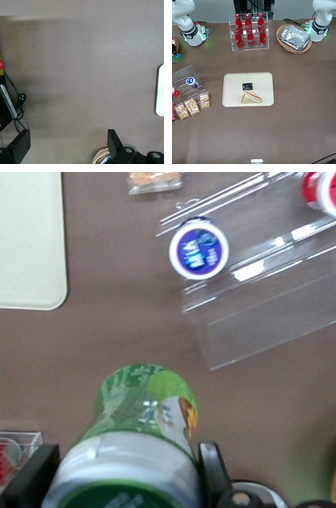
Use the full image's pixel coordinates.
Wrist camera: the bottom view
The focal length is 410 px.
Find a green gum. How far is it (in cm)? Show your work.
Pixel: (136, 472)
Edges: (58, 468), (196, 468)
Size in the image = 196 - 58 = 138 px
Real size ≈ 4.4 cm
Depth = focal length * real size / size in the image = 410 * 4.4 / 138 = 13.1 cm
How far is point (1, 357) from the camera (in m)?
0.643
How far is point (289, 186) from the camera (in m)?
0.517
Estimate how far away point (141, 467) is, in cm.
12.2
